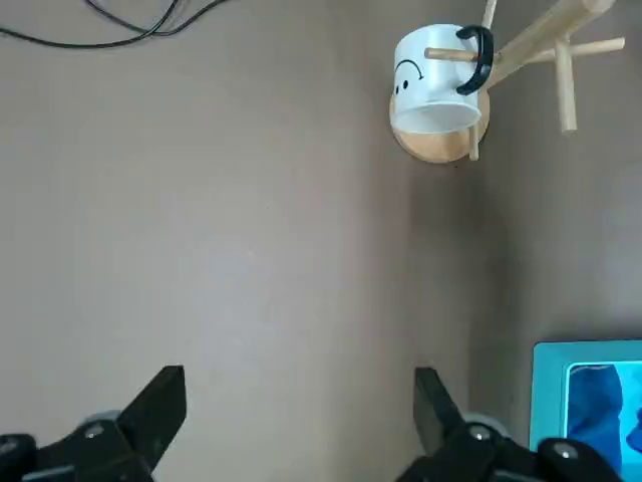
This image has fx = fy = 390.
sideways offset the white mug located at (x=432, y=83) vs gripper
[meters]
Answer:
Right by 0.112 m.
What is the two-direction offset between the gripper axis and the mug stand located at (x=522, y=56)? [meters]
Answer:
Right by 0.179 m / up by 0.192 m.
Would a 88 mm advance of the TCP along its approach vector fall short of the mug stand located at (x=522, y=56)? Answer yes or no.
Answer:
Yes.
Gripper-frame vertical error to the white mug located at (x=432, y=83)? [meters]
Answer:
Up by 0.180 m.
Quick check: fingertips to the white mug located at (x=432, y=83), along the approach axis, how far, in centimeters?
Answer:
25.0 cm.
